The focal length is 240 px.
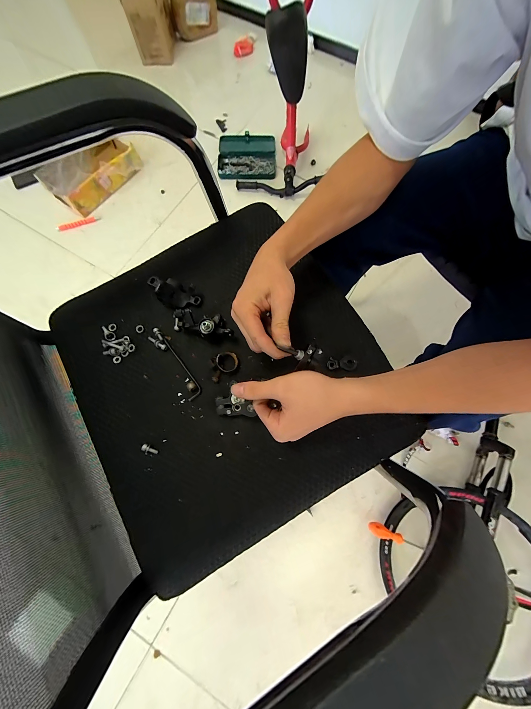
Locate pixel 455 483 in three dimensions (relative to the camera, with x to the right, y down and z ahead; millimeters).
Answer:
(587, 398, 738)

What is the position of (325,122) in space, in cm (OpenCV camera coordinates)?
(29.1, -112.1, 116.0)

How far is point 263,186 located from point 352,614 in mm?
1465

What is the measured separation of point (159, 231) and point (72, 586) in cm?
97.8

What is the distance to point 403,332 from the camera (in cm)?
87.2

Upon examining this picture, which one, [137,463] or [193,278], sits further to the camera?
[193,278]

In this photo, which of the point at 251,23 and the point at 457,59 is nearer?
the point at 457,59

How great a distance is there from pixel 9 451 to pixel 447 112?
622mm

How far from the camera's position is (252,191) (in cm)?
100.6

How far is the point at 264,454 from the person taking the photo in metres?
0.334

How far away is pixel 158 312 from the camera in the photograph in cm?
38.0

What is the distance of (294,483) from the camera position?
0.325 m

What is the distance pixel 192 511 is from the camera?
315mm

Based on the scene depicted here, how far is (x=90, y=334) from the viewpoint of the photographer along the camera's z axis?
1.227 feet

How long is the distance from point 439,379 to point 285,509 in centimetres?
24.9

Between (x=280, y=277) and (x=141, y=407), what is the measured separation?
274 mm

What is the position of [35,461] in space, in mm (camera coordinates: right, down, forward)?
(-305, 142, 317)

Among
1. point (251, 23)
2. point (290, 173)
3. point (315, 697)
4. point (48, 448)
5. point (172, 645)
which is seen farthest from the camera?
point (251, 23)

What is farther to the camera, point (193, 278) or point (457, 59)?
point (193, 278)

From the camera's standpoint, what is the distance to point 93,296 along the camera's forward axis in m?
0.394

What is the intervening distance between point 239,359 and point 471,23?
378mm

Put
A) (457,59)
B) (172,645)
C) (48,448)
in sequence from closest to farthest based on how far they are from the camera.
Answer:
(457,59) → (48,448) → (172,645)

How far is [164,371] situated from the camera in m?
0.364
